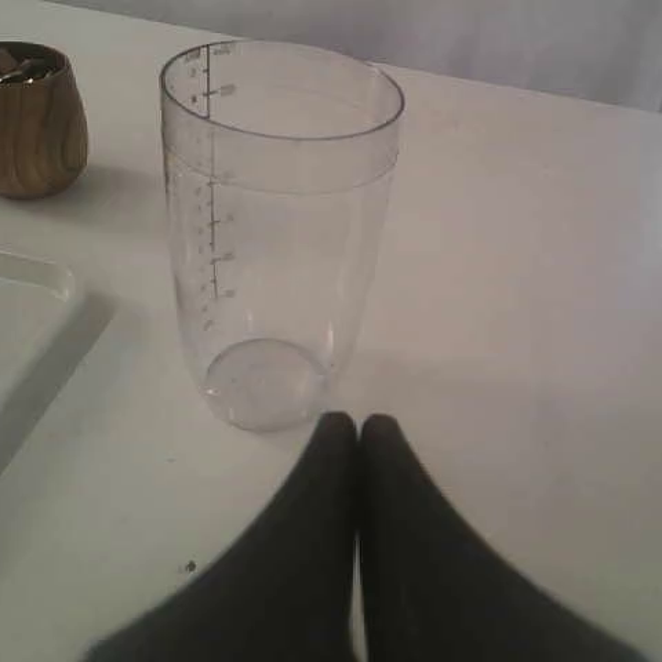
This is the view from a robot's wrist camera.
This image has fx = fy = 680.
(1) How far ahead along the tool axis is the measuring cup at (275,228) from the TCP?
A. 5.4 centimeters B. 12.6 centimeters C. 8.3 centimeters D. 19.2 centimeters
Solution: B. 12.6 centimeters
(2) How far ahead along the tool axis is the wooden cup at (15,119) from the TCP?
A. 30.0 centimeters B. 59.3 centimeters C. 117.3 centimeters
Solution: A. 30.0 centimeters
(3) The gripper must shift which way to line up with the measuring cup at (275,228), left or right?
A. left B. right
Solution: A. left
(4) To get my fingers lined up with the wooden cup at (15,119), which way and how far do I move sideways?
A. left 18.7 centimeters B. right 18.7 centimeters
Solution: A. left 18.7 centimeters
